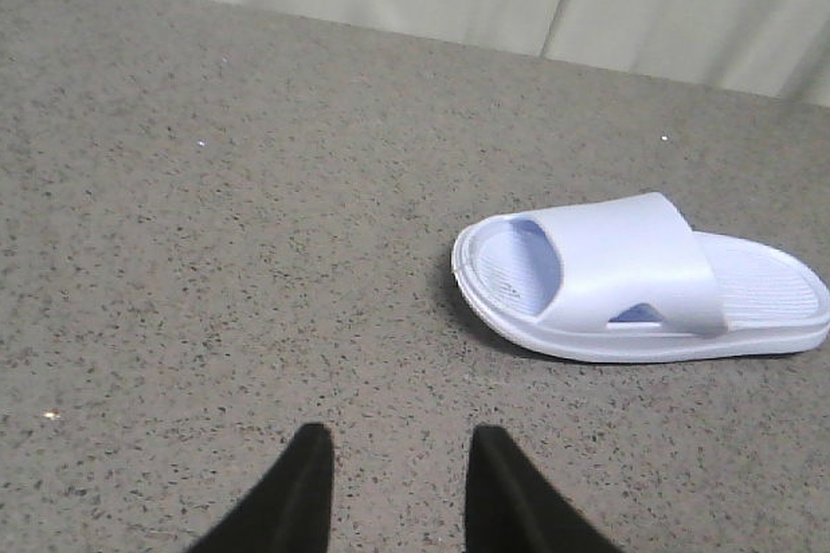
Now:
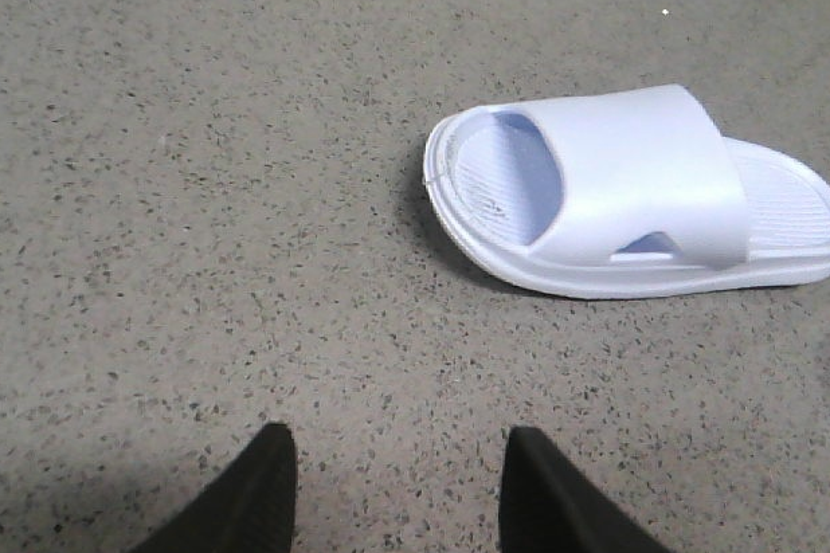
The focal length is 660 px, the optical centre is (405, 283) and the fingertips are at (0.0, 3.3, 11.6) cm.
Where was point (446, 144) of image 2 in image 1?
[469, 243]
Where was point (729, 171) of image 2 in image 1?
[698, 253]
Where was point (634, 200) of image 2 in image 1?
[620, 278]
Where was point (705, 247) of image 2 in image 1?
[686, 316]
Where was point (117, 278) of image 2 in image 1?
[226, 343]
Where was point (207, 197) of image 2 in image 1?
[289, 288]
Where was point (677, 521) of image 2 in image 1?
[676, 540]
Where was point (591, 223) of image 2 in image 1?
[586, 297]
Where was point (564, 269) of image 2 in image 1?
[569, 335]
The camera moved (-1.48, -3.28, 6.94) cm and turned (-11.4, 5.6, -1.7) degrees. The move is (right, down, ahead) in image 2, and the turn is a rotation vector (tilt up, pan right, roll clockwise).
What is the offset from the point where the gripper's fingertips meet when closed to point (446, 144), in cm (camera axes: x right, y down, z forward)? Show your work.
Same point in image 1: (469, 243)
Lens distortion: small
Corrected for the turn = (469, 243) rotated by (11.4, -5.6, 1.7) degrees = (408, 109)
Parallax in x = 408 - 446 = -38 px
Pixels from centre = 408 - 405 = 3 px
Depth = (focal length × move right - pixels from centre × move ahead) / parallax = (660 × (-1.48) - 3 × 6.94) / (-38) = (-976.8 - 20.82) / (-38) = -997.62 / (-38) = 26.3 cm
Right of the camera = (x - centre x) × depth / focal length = (446 - 405) × 26.3 / 660 = 1.6 cm
Down from the camera = (y - centre y) × depth / focal length = (144 - 283) × 26.3 / 660 = -5.5 cm
From the fingertips = (right, down, depth) - fingertips = (1.6, -5.5, 26.3) - (0.0, 3.3, 11.6) = (1.6, -8.8, 14.7) cm
Would closing now pinch that exact spot? no
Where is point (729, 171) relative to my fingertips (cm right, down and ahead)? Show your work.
Same point in image 1: (698, 253)
Lens distortion: small
Corrected for the turn = (698, 253) rotated by (11.4, -5.6, 1.7) degrees = (633, 130)
Parallax in x = 633 - 729 = -96 px
Pixels from centre = 633 - 405 = 228 px
Depth = (focal length × move right - pixels from centre × move ahead) / parallax = (660 × (-1.48) - 228 × 6.94) / (-96) = (-976.8 - 1582.32) / (-96) = -2559.12 / (-96) = 26.7 cm
Right of the camera = (x - centre x) × depth / focal length = (729 - 405) × 26.7 / 660 = 13.1 cm
Down from the camera = (y - centre y) × depth / focal length = (171 - 283) × 26.7 / 660 = -4.5 cm
From the fingertips = (right, down, depth) - fingertips = (13.1, -4.5, 26.7) - (0.0, 3.3, 11.6) = (13.1, -7.8, 15.1) cm
Would closing now pinch that exact spot? no
